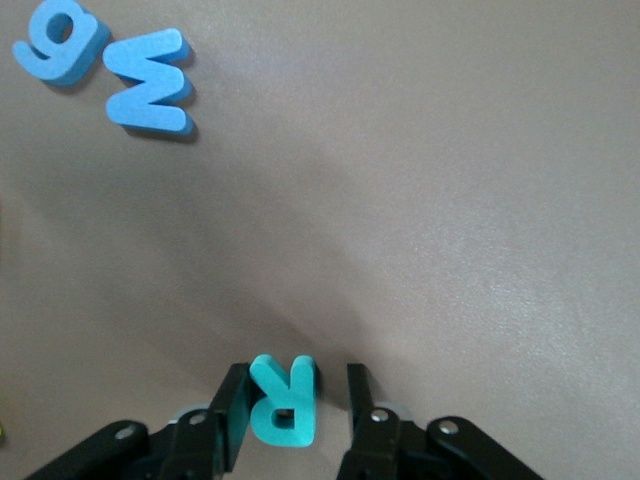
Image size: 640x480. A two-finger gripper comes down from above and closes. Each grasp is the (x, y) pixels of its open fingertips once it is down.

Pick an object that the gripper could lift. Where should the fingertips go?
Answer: [[157, 13], [161, 159]]

